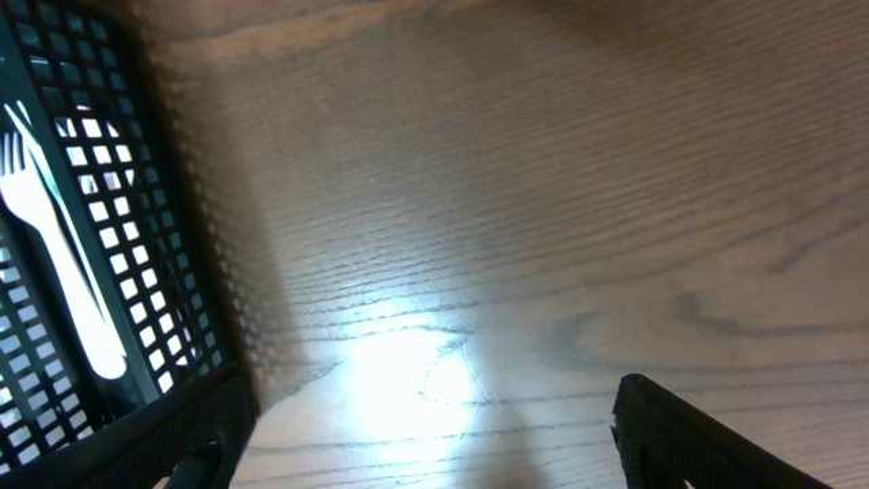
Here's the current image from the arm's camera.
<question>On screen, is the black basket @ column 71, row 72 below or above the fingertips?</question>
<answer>In the photo, the black basket @ column 71, row 72 is above the fingertips.</answer>
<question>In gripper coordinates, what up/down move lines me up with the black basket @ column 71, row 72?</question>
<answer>Shift 5.9 centimetres up.</answer>
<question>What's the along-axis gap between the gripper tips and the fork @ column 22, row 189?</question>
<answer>Looks like 16.9 centimetres.</answer>
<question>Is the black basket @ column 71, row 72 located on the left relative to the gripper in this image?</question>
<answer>Yes.</answer>
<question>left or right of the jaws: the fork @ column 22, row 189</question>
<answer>It's left for the fork @ column 22, row 189.</answer>
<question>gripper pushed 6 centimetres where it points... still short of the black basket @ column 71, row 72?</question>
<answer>Yes.</answer>
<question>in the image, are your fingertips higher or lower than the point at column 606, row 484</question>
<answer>In the image, the fingertips appear higher than the point at column 606, row 484.</answer>
